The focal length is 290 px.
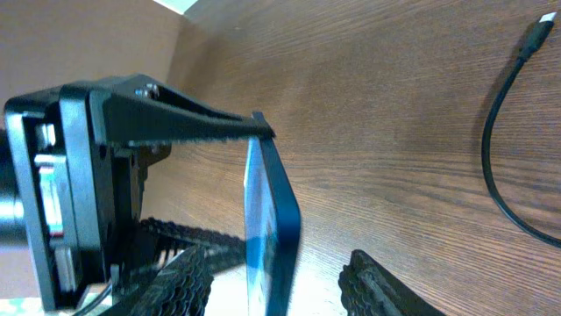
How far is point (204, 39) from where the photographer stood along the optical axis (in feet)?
2.227

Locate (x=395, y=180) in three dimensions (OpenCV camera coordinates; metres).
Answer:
(0.101, 0.020, 0.243)

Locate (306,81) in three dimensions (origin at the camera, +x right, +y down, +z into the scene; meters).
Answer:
(0.036, -0.096, 0.361)

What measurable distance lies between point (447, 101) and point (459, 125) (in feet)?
0.076

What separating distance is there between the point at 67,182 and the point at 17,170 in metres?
0.018

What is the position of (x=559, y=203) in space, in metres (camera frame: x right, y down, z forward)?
(0.164, 0.027, 0.164)

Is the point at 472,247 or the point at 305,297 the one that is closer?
the point at 472,247

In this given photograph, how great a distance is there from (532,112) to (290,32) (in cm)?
31.1

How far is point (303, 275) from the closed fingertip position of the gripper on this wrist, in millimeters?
221

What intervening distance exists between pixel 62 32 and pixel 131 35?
0.157 m

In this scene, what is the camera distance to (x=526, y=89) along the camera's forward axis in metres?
0.188

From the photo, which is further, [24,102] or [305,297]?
[305,297]

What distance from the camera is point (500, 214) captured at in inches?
7.22

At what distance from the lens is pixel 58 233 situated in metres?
0.121

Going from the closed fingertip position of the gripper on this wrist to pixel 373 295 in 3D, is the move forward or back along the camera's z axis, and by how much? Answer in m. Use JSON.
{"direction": "back", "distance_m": 0.025}

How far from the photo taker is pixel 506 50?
0.201 m

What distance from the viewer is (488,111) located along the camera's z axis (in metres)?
0.201

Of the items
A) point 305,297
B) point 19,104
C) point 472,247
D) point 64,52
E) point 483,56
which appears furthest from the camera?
point 64,52

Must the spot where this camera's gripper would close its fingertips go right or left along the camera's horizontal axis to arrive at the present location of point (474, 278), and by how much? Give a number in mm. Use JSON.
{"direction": "right", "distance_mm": 131}

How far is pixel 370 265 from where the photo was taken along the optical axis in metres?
0.077

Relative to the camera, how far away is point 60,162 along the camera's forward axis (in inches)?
4.27

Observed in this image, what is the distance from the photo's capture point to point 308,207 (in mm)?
311

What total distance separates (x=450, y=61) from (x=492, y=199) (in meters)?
0.115

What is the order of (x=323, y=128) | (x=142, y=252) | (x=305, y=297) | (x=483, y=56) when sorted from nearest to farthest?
1. (x=142, y=252)
2. (x=483, y=56)
3. (x=305, y=297)
4. (x=323, y=128)

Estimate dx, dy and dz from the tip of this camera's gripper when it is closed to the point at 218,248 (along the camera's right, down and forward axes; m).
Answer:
(-0.035, 0.020, 0.075)

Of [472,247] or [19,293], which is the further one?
[19,293]

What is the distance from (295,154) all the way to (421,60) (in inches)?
6.46
